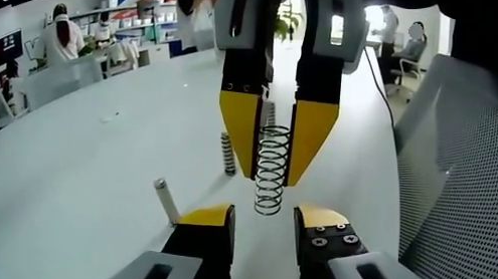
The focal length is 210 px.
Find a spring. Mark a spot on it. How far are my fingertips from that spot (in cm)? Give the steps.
Where the fingertips would meet: at (259, 212), depth ≈ 11.6 cm
Spring: at (267, 160), depth ≈ 10.5 cm
Forward = object depth - fingertip depth = 10.5 - 11.6 = -1.1 cm
Right of the fingertips ≈ 0.3 cm
Down from the fingertips ≈ -3.5 cm
Straight-line distance = sqrt(forward^2 + right^2 + down^2) = sqrt((-1.1)^2 + 0.3^2 + (-3.5)^2) = 3.7 cm
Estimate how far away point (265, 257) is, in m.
0.154
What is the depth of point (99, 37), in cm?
264.1
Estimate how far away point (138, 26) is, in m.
3.257
